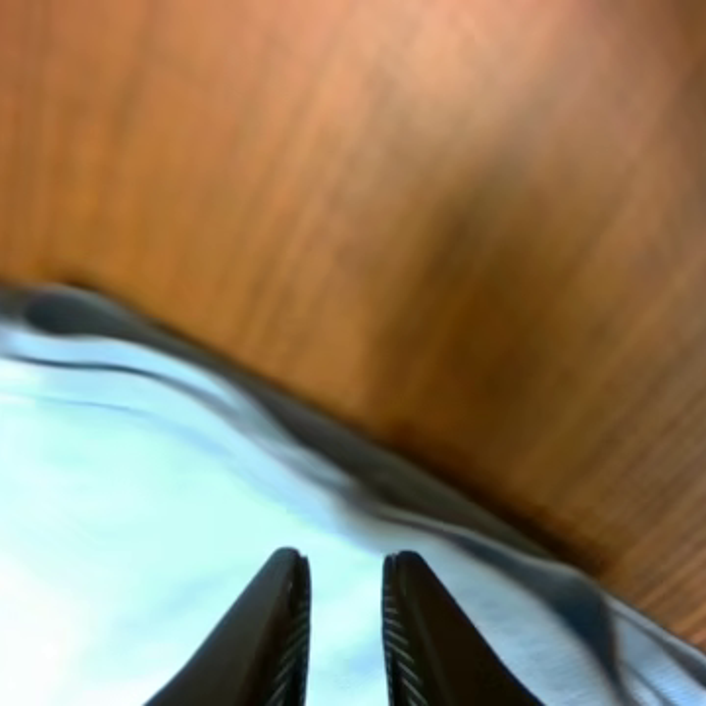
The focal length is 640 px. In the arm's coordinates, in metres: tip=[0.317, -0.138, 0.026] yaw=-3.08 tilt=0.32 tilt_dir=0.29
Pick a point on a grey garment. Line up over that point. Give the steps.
Grey garment: pixel (20, 322)
Going straight down, the gripper lands at: (394, 459)
Gap right in the picture ~ -0.082 m
Gap up in the picture ~ 0.017 m
Picture right, in the arm's axes = (cos(yaw), sin(yaw)) = (cos(-3.08), sin(-3.08)) = (-0.998, -0.062)
Picture up, in the arm's axes = (-sin(yaw), cos(yaw)) = (0.062, -0.998)
Move = gap right * picture right + gap up * picture up = -0.082 * (-0.998, -0.062) + 0.017 * (0.062, -0.998) = (0.083, -0.012) m
Goal = tip + move = (0.317, -0.138) + (0.083, -0.012) = (0.400, -0.150) m
Distance to move = sqrt(0.083**2 + (-0.012)**2) = 0.084 m
Lined up already (within 0.02 m)? 0.084 >= 0.02, so no
